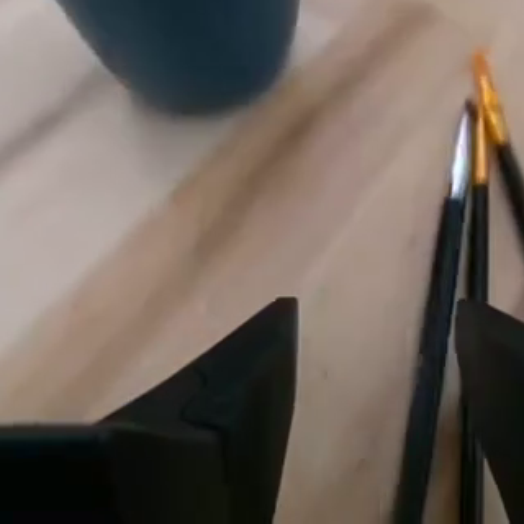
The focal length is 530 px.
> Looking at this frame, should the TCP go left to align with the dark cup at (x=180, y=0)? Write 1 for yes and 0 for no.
1
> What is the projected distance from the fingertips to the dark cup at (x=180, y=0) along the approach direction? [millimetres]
~36 millimetres
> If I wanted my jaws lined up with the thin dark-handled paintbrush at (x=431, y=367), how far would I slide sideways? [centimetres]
right: 1.3 centimetres
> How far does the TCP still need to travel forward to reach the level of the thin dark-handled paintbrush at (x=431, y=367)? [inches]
~0.3 inches
